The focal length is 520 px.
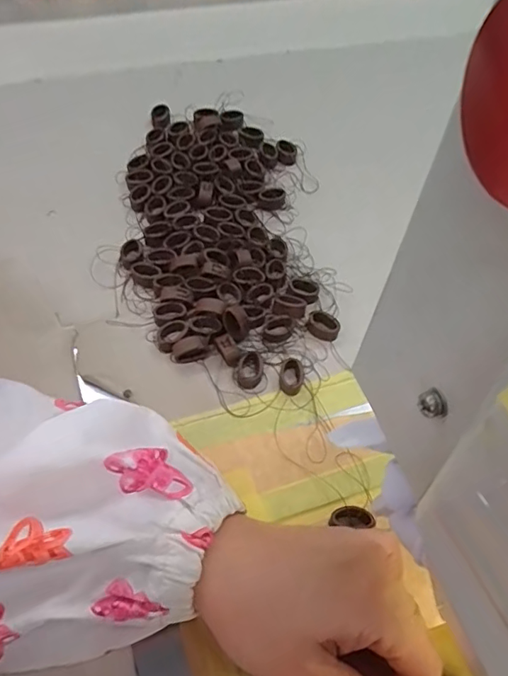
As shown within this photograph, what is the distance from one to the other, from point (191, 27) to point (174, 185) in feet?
0.79

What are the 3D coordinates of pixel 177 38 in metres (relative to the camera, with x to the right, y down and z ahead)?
(-0.075, -0.293, 0.529)

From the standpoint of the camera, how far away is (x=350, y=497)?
27.1 centimetres

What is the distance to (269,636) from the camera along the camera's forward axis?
0.19 meters

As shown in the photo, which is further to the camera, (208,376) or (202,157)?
(202,157)

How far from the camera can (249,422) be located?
294 mm

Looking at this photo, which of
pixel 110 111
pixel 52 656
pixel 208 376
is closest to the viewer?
pixel 52 656

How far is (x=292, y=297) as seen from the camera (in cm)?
34.0

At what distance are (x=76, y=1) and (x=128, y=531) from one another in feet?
1.82

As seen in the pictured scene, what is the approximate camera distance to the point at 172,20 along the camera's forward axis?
0.54m

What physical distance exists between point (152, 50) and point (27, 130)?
0.15 m

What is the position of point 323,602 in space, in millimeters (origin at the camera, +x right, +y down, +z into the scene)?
(26, 98, 185)

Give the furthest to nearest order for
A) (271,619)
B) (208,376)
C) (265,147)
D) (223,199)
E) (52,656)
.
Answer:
(265,147) → (223,199) → (208,376) → (52,656) → (271,619)

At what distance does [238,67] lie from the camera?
529 millimetres

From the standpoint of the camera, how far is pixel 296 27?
56.8cm

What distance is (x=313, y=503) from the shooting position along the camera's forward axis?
0.882 ft

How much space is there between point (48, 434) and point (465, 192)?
16.9cm

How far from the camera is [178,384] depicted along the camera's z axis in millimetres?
309

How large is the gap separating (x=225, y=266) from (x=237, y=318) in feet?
0.16

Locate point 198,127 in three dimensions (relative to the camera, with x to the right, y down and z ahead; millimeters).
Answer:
(-46, -172, 437)

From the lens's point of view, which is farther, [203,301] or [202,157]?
[202,157]

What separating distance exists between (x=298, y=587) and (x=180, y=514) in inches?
2.05

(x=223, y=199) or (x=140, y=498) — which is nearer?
(x=140, y=498)
